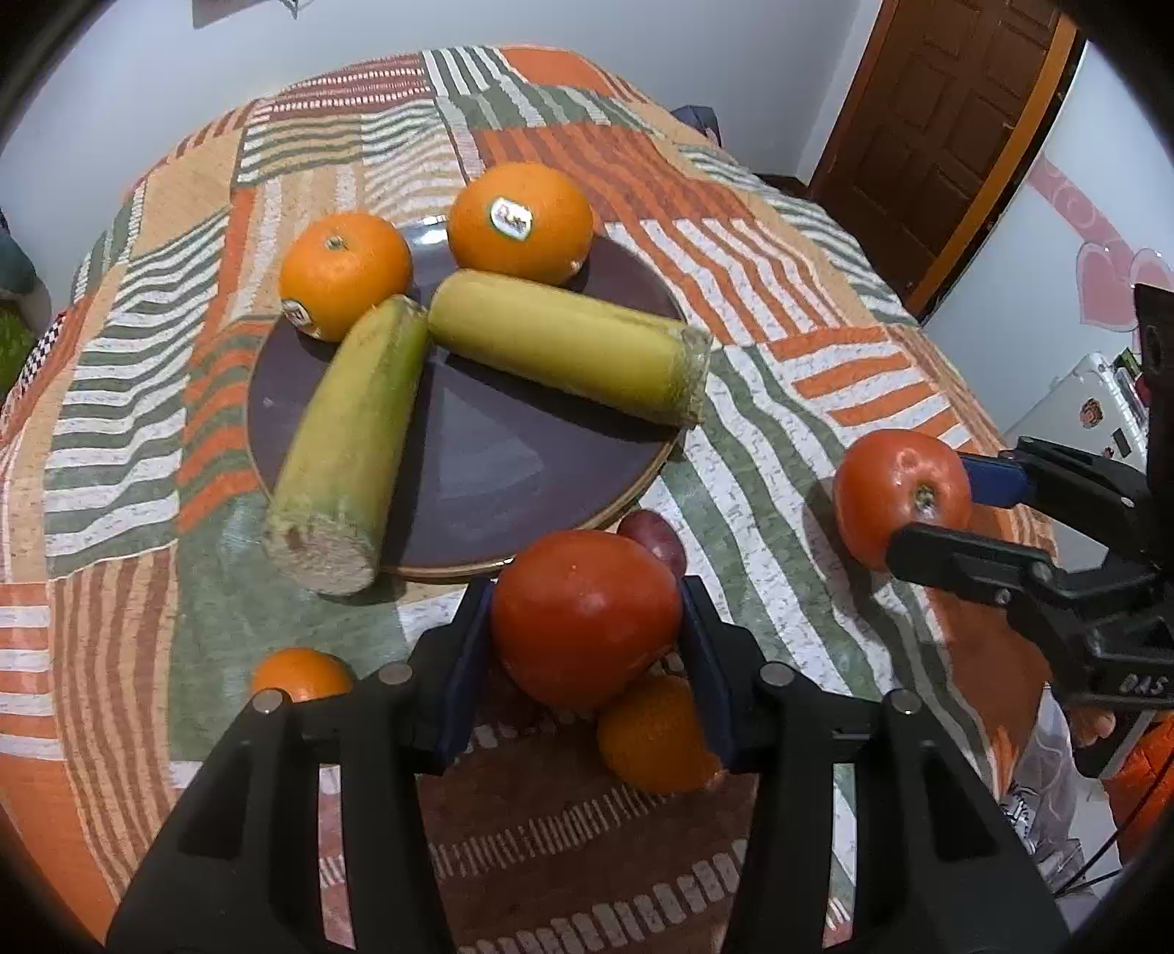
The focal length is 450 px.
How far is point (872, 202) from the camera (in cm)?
139.6
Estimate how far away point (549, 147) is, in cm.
29.5
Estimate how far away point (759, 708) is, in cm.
7.0
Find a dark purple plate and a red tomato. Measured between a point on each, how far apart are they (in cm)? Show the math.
Dark purple plate: pixel (478, 456), depth ≈ 16.2 cm
Red tomato: pixel (584, 624), depth ≈ 9.2 cm
Gap in the image plane ≈ 5.5 cm
Depth gap = 16.2 - 9.2 = 7.0 cm
Straight-line distance = √(gap in the image plane² + depth gap²) = √(5.5² + 7.0²) = 8.9 cm
